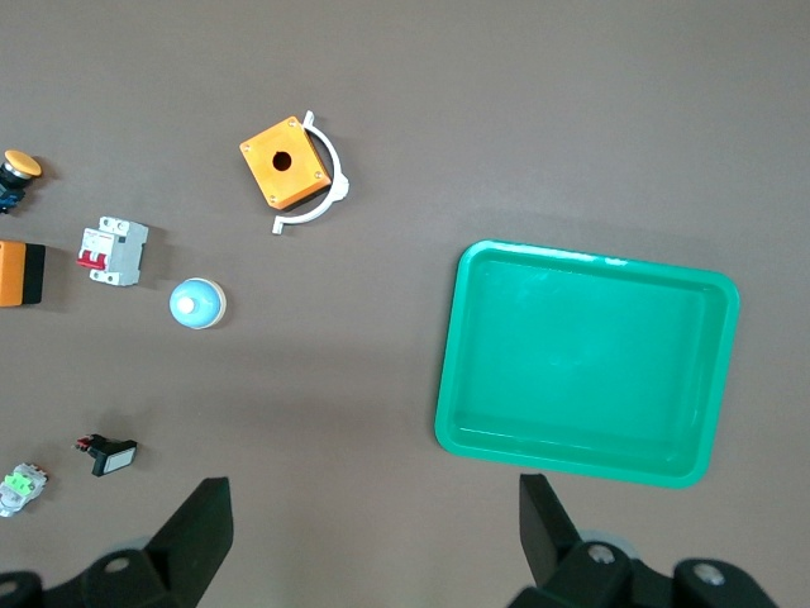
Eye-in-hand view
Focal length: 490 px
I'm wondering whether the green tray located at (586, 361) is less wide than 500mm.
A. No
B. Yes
B.
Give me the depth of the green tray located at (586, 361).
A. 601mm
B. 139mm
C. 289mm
A.
